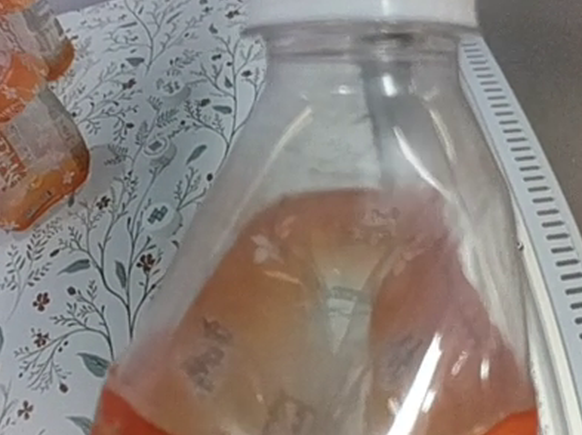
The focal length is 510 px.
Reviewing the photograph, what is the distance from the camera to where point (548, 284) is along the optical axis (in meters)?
0.304

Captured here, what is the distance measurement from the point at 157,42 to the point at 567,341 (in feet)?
1.798

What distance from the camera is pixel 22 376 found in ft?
1.080

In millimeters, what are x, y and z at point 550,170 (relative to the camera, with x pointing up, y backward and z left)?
(37, -362, -204)

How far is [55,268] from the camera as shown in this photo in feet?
1.280

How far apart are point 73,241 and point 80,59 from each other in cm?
32.2

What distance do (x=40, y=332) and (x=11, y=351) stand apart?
0.031m

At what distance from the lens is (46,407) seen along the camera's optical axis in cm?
31.1

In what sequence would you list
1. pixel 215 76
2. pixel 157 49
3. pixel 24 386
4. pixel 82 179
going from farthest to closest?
1. pixel 157 49
2. pixel 215 76
3. pixel 82 179
4. pixel 24 386

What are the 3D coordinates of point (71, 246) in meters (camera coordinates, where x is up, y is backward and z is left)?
(-0.024, -0.402, 0.186)

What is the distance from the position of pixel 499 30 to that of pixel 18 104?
47.2cm

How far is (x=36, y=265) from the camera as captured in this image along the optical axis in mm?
396

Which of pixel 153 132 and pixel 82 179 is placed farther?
pixel 153 132

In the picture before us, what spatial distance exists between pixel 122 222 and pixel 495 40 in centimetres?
40.8

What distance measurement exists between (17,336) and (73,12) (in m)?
0.583

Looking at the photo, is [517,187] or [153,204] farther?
[153,204]

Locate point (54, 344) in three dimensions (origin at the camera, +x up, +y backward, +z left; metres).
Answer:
(-0.095, -0.344, 0.178)

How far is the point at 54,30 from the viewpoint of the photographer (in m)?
0.546

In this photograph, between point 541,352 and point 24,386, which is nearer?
point 541,352

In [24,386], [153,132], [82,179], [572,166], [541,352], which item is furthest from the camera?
[153,132]

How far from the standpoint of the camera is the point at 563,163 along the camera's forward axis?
364mm

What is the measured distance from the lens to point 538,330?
28.6 centimetres

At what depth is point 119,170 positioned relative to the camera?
1.478 ft
